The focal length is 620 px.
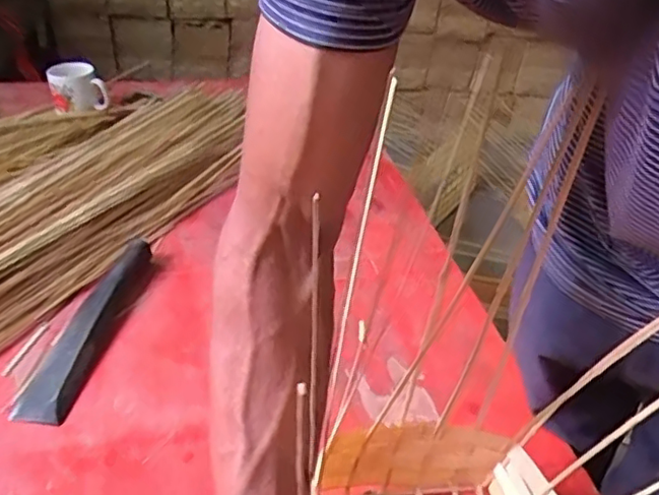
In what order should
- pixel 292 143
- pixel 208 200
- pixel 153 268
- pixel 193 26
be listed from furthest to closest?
1. pixel 193 26
2. pixel 208 200
3. pixel 153 268
4. pixel 292 143

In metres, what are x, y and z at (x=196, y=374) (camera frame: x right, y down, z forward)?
(-0.148, 0.141, 0.699)

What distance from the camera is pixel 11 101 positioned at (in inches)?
46.63

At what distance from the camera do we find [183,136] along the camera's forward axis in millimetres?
1060

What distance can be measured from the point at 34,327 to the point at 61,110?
54.6 centimetres

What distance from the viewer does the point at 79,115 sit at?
110.5cm

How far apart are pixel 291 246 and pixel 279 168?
52 millimetres

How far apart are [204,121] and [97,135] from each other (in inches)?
7.04

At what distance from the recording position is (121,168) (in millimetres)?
950

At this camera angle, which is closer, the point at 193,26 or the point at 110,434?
the point at 110,434

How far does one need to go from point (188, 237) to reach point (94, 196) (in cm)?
14.9

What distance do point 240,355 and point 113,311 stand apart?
1.408 feet

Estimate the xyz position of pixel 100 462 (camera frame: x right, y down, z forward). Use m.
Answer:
(-0.216, 0.203, 0.594)

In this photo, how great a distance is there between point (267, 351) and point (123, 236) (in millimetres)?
554

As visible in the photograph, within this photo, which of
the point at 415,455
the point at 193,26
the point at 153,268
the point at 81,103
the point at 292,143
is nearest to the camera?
the point at 292,143

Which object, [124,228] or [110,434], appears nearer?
[110,434]

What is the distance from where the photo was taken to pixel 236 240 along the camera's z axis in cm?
36.8

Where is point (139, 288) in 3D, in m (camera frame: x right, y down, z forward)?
(-0.236, 0.050, 0.779)

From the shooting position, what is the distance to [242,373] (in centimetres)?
35.4

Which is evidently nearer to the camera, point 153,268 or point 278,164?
point 278,164

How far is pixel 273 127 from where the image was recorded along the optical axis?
333mm

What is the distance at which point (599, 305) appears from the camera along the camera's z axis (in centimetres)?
50.0

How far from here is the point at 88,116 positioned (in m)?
1.099
